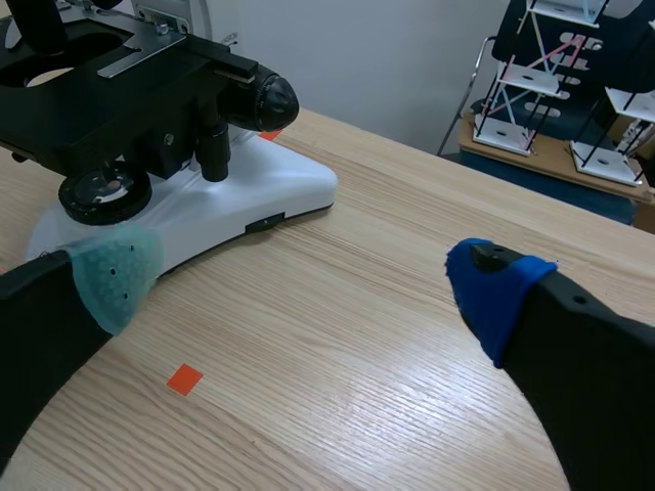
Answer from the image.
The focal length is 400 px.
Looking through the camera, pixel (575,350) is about 75 mm away.
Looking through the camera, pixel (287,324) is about 345 mm away.
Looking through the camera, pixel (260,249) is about 397 mm away.
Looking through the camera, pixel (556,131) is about 1177 mm away.
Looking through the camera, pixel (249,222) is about 383 mm away.
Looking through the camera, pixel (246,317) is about 345 mm away.
